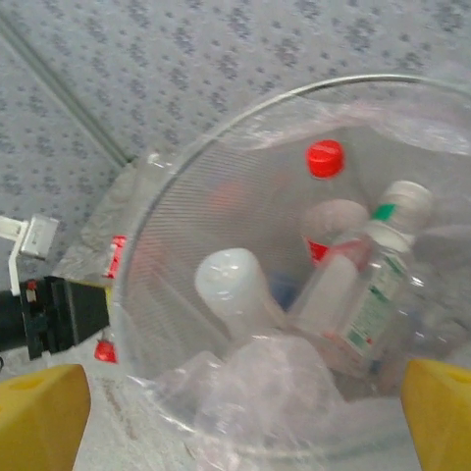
Which side of the red cap located at [326, 154] do I nudge, left or right, so it ends up farther from the middle of the image? left
If the red cap located at [326, 154] shifted slightly right in the frame, would the horizontal distance between the red cap located at [326, 154] and the white-capped bottle located at [231, 280] shrink? no
